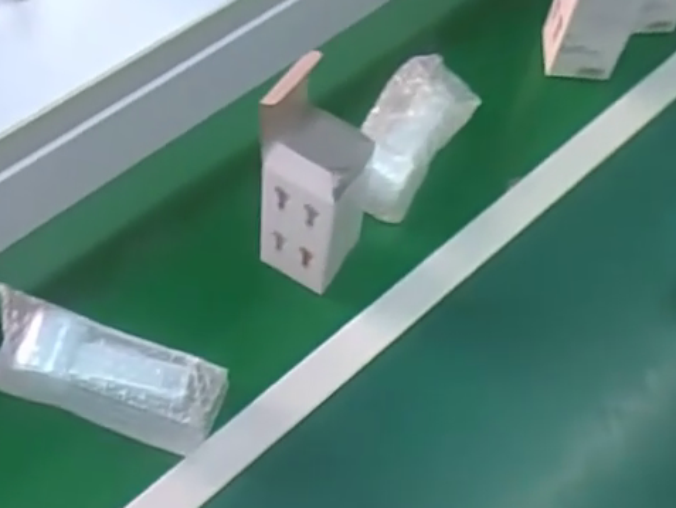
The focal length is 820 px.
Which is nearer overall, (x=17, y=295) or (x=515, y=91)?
(x=17, y=295)

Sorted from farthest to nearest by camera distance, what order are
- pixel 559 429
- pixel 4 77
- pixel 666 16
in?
1. pixel 666 16
2. pixel 559 429
3. pixel 4 77

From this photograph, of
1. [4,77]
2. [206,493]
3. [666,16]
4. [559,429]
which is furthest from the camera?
[666,16]

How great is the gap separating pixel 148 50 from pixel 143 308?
1.703 feet

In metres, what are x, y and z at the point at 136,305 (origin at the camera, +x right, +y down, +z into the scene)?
(-0.199, 0.051, 0.806)

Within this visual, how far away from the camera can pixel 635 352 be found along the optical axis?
0.819 meters

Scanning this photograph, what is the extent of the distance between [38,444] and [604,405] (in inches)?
20.63

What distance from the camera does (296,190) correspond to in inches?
26.95

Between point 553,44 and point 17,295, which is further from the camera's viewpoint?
point 553,44

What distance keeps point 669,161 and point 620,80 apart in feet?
0.401

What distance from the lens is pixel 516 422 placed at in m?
0.783

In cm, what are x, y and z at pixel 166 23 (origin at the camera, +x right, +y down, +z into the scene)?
(-6.9, -9.3, 32.9)

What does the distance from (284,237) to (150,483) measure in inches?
9.67

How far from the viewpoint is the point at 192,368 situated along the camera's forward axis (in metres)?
0.702

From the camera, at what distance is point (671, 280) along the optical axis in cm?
85.3

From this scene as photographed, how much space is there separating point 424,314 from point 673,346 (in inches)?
9.97

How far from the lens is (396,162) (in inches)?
31.60

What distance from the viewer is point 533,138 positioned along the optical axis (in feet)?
3.442

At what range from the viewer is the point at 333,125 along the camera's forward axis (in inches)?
27.67

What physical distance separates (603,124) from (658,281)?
19.8 cm

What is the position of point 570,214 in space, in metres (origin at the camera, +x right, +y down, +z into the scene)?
(0.239, -0.040, 0.853)

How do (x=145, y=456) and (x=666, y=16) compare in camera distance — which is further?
(x=666, y=16)

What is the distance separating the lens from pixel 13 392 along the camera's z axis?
27.52 inches
